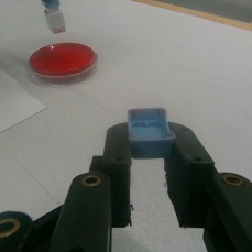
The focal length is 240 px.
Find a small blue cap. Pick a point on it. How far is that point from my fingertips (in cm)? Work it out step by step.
Where the fingertips would meet: pixel (145, 143), depth ≈ 11.2 cm
Small blue cap: pixel (146, 130), depth ≈ 10.2 cm
Forward = object depth - fingertip depth = 10.2 - 11.2 = -1.0 cm
Right of the fingertips ≈ 0.0 cm
Down from the fingertips ≈ -0.6 cm
Distance = sqrt(forward^2 + right^2 + down^2) = sqrt((-1.0)^2 + 0.0^2 + (-0.6)^2) = 1.2 cm
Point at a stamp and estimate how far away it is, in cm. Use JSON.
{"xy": [54, 18], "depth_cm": 24.5}
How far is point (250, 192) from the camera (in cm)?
6.6
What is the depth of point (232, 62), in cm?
30.3
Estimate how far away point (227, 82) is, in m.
0.269
